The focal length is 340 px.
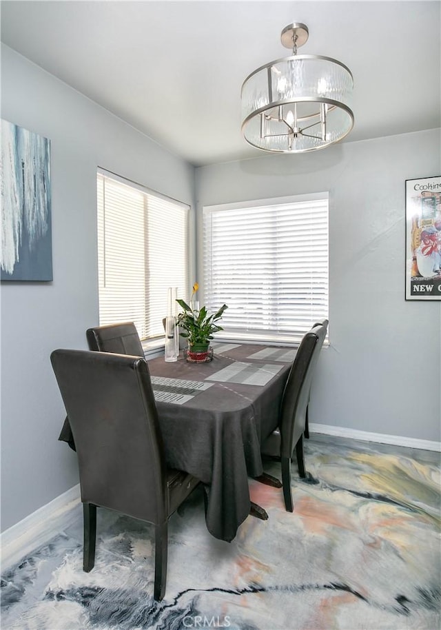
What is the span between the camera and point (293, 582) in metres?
1.56

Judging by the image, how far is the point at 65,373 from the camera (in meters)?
1.37

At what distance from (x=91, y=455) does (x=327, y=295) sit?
2.42m

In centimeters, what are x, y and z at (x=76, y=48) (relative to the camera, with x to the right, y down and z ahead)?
(-75, -139, 180)

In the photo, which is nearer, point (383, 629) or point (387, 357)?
point (383, 629)

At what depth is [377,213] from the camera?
9.61 ft

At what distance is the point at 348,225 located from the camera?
3031mm

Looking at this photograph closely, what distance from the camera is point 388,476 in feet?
8.00

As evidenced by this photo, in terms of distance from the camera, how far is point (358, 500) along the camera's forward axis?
7.10 ft

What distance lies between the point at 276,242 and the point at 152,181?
1.27 m

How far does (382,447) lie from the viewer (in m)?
2.90

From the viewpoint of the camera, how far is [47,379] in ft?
6.68

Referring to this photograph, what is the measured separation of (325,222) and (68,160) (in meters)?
2.15

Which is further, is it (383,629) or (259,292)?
(259,292)

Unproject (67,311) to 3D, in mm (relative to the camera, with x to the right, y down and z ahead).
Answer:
(-961, -24, 2168)

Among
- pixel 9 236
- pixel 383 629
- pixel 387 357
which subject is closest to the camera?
pixel 383 629

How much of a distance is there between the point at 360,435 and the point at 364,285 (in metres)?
1.34

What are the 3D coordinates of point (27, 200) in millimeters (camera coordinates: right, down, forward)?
(-1034, -612, 1850)

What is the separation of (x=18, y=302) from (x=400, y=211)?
9.46ft

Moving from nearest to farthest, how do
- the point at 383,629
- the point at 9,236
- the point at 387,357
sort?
the point at 383,629, the point at 9,236, the point at 387,357

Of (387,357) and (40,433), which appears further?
(387,357)

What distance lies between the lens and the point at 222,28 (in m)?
1.66

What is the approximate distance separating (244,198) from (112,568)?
308 cm
